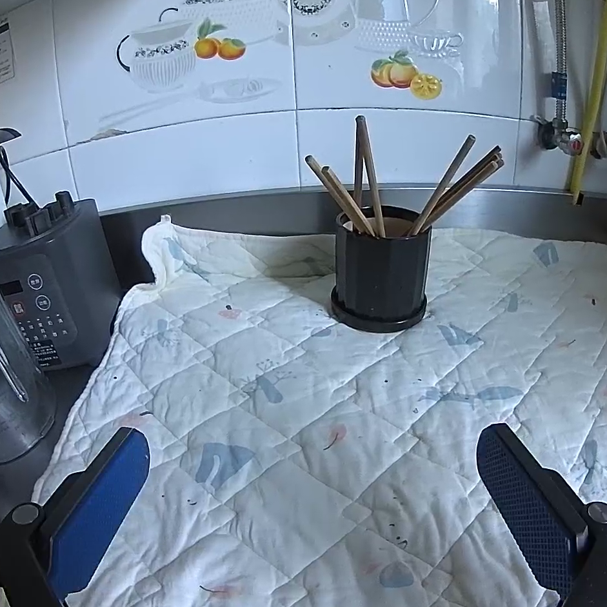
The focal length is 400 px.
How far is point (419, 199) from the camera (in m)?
0.516
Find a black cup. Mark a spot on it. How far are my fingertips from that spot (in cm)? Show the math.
Where the fingertips would meet: at (310, 415), depth ≈ 13.1 cm
Black cup: at (380, 275), depth ≈ 39.8 cm
Ahead = object depth - fingertip depth = 39.8 - 13.1 = 26.7 cm
Right of the fingertips ≈ 7.1 cm
Down from the fingertips ≈ -7.2 cm
Straight-line distance = √(ahead² + right² + down²) = √(26.7² + 7.1² + (-7.2)²) = 28.6 cm
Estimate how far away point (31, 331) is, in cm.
35.1
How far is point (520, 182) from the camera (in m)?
0.533
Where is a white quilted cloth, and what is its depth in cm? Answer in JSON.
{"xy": [315, 540], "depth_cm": 23.1}
